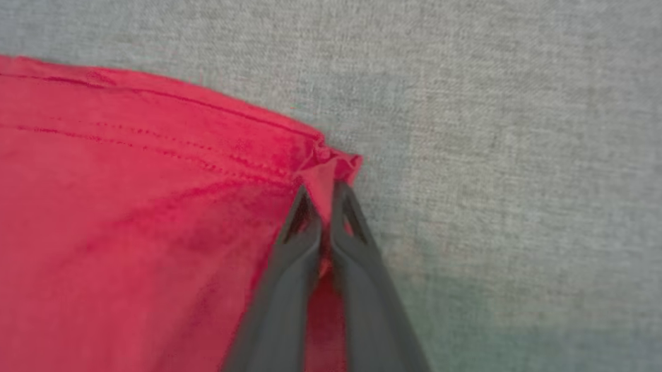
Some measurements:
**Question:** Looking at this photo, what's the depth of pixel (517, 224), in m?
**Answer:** Depth: 0.109 metres.

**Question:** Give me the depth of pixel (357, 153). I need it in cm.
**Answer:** 11.7 centimetres from the camera.

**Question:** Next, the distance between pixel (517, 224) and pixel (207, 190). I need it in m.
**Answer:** That's roughly 0.097 metres.

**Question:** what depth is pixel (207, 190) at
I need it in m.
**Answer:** Around 0.111 metres.

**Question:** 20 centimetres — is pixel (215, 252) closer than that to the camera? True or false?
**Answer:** True.

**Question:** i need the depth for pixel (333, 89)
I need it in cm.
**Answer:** Approximately 12.1 centimetres.

